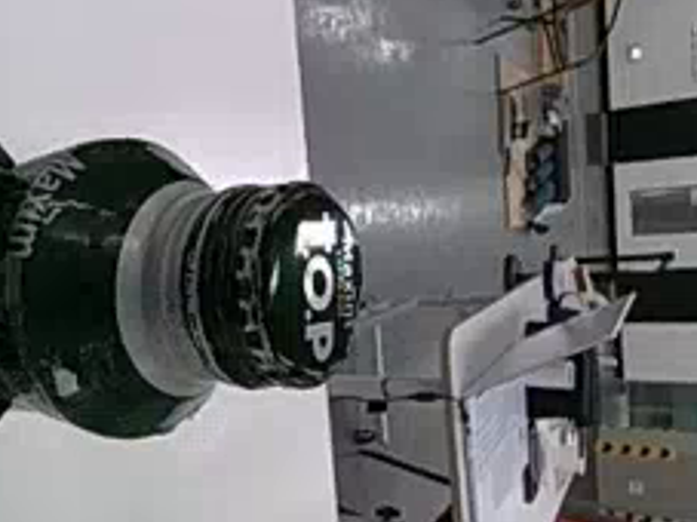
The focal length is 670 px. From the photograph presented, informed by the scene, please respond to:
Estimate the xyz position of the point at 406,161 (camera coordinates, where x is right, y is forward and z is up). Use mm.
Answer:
(268, 3221, 473)

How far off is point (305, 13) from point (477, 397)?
181.3 cm

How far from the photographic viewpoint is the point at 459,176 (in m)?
3.832

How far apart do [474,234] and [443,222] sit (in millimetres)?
497

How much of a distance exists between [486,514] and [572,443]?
2.599 feet

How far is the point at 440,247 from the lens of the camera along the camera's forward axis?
3.593 m

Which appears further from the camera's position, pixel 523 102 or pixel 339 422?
pixel 523 102

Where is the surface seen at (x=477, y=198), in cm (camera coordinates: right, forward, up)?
(76.4, 411.2, 37.6)

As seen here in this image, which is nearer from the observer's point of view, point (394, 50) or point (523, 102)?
point (394, 50)

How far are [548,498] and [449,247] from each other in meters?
2.224

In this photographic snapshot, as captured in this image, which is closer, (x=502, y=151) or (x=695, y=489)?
(x=502, y=151)

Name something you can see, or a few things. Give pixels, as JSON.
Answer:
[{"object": "dark bottle", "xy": [90, 287]}]

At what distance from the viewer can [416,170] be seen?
10.884 ft

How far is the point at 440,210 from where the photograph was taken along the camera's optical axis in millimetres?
3585

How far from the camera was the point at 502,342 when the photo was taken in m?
1.275

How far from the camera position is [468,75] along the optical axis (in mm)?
3983

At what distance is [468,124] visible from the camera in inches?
156.52

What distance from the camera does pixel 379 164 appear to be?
2.962m
